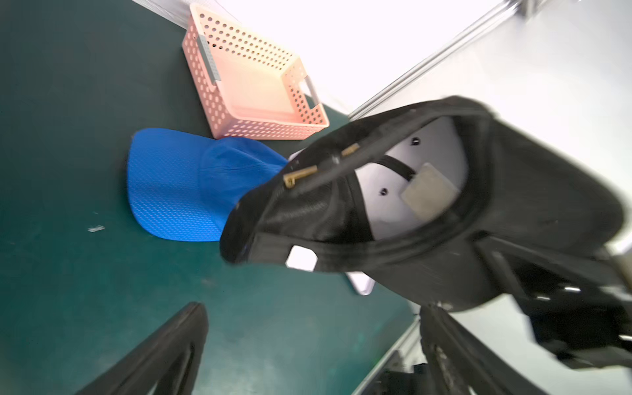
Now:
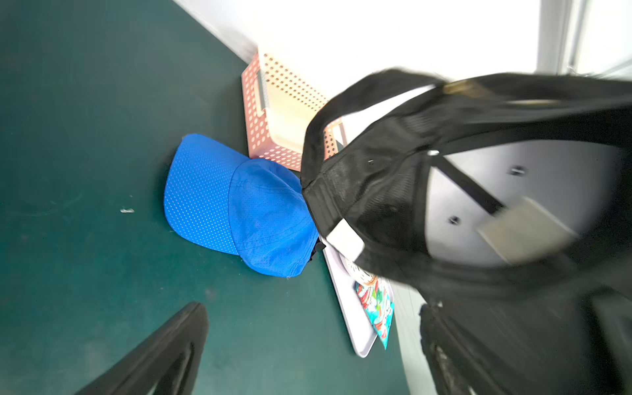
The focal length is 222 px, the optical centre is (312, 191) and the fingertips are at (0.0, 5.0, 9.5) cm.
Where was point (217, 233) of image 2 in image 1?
[199, 225]
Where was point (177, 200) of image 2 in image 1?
[146, 204]
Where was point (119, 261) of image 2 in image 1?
[106, 279]
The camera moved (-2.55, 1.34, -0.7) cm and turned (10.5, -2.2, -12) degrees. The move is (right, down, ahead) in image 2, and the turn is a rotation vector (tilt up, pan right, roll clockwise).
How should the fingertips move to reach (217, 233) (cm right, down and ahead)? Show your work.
Same point in image 1: (199, 225)
Lens distortion: small
Without the rotation = (199, 225) rotated by (-10.5, 2.2, 12) degrees = (197, 243)
Shift in x = 197 - 217 = -20 px
Pixels from centre = 197 - 312 = -115 px
Depth = (focal length × move right - pixels from centre × move ahead) / shift = (222 × (-2.55) - (-115) × (-0.7)) / (-20) = (-566.1 - 80.5) / (-20) = -646.6 / (-20) = 32.3 cm
Right of the camera ≈ -13.8 cm
Down from the camera ≈ 5.8 cm
From the fingertips = (right, down, depth) - fingertips = (-13.8, 5.8, 32.3) - (0.0, 5.0, 9.5) = (-13.8, 0.8, 22.8) cm
Is that point where the fingertips would close? no
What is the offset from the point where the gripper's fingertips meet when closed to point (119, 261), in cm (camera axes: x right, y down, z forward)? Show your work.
Same point in image 1: (106, 279)
Lens distortion: small
Without the rotation = (106, 279) rotated by (-10.5, 2.2, 12) degrees = (89, 278)
Shift in x = 89 - 119 = -30 px
Pixels from centre = 89 - 312 = -223 px
Depth = (focal length × move right - pixels from centre × move ahead) / shift = (222 × (-2.55) - (-223) × (-0.7)) / (-30) = (-566.1 - 156.1) / (-30) = -722.2 / (-30) = 24.1 cm
Right of the camera ≈ -21.0 cm
Down from the camera ≈ 7.2 cm
From the fingertips = (right, down, depth) - fingertips = (-21.0, 7.2, 24.1) - (0.0, 5.0, 9.5) = (-21.0, 2.2, 14.6) cm
Is that point where the fingertips would close? no
